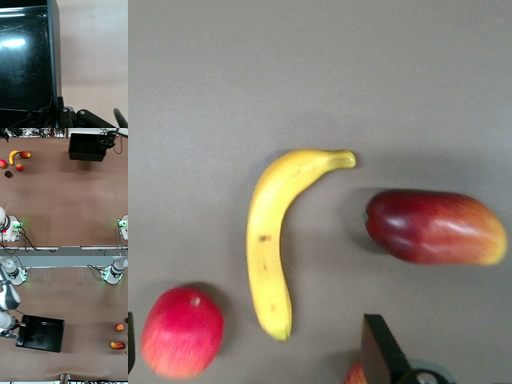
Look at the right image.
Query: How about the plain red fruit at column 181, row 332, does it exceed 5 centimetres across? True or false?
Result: true
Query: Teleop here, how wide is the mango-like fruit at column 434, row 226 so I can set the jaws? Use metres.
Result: 0.063 metres or so.
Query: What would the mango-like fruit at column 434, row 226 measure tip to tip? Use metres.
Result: Best guess, 0.119 metres.
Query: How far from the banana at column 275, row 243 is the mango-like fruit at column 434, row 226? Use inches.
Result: Estimated: 5.4 inches.
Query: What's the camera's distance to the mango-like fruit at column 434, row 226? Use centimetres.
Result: Looks like 31.6 centimetres.
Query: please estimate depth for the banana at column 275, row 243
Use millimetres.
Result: 352 millimetres or so.
